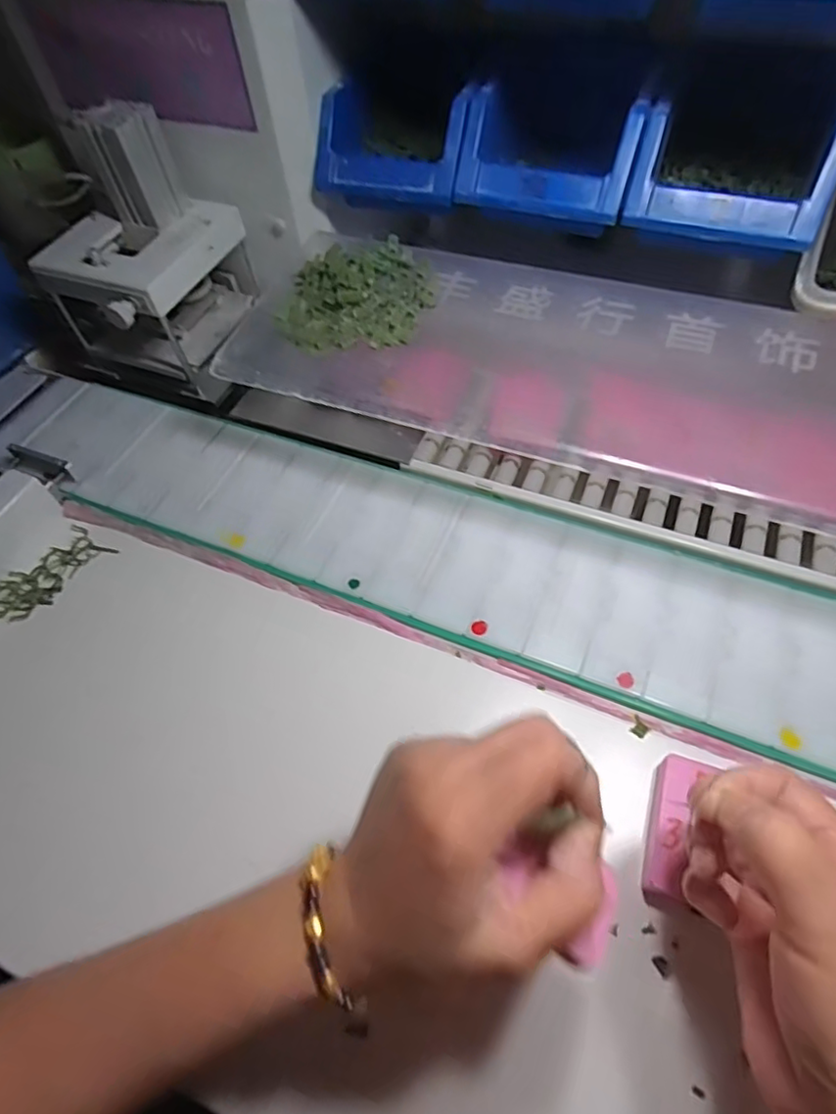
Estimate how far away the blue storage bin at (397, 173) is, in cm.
48.6
